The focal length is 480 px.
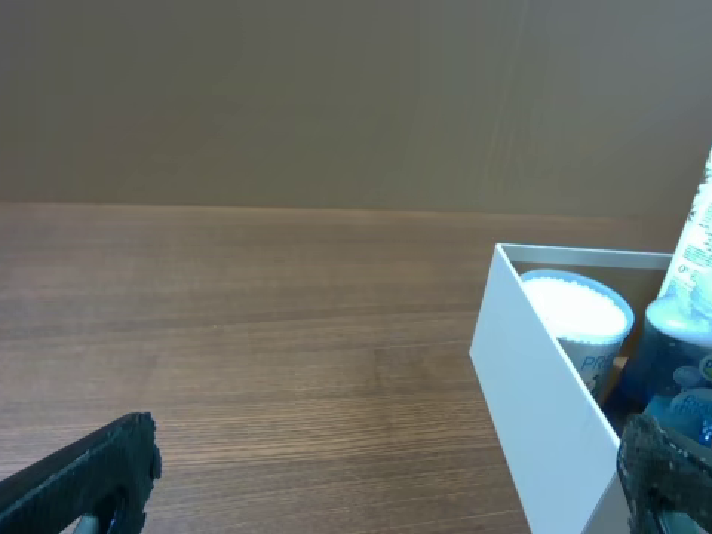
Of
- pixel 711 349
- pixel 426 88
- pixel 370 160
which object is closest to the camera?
pixel 711 349

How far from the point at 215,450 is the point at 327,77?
1.331 feet

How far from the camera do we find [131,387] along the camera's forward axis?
33.8 cm

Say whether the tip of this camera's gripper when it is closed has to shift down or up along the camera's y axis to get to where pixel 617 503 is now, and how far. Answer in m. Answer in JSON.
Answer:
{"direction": "down", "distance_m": 0.068}

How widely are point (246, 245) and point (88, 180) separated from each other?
20.9 cm

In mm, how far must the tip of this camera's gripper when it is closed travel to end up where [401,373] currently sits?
279

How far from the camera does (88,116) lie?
535 mm

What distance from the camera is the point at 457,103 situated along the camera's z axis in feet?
1.86

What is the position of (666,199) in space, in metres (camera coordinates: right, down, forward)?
(0.457, -0.099, 0.672)

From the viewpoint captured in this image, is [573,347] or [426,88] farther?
[426,88]

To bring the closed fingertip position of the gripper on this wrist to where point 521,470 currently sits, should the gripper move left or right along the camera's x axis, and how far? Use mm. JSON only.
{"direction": "right", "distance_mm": 92}

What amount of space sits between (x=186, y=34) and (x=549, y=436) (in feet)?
1.64

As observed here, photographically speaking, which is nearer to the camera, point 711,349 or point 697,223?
point 711,349

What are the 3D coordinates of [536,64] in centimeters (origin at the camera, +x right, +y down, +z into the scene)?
(21.3, -23.9, 55.3)

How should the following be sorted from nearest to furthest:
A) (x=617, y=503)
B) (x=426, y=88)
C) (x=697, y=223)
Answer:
(x=617, y=503), (x=697, y=223), (x=426, y=88)

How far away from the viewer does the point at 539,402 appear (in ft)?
0.85

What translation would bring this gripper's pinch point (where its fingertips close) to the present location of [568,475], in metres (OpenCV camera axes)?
(0.097, 0.067, 0.129)

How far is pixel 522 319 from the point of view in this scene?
0.946ft

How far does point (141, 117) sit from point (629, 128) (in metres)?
0.60

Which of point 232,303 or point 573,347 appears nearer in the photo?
point 573,347

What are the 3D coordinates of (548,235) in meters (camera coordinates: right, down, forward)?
(0.250, -0.041, 0.609)

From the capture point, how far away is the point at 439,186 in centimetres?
62.3

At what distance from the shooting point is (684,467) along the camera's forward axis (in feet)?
0.23

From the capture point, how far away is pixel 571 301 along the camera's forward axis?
12.63 inches

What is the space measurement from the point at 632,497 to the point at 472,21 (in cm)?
54.3

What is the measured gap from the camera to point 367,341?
0.40 meters

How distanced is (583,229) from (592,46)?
0.748 feet
